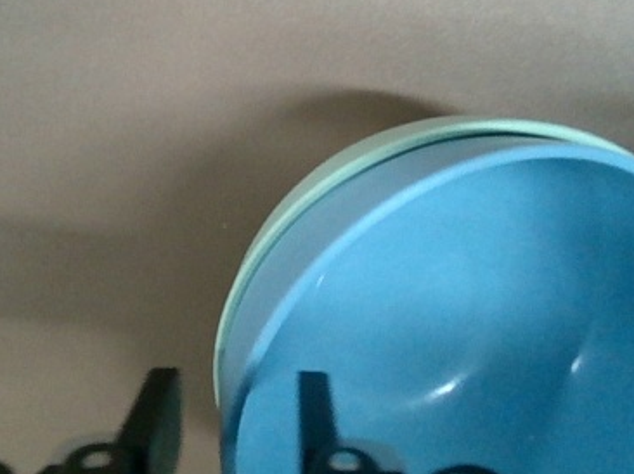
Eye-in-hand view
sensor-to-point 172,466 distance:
158 mm
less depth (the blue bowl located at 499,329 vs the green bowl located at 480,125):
the green bowl
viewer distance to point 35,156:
196 mm
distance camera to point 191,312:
225 mm
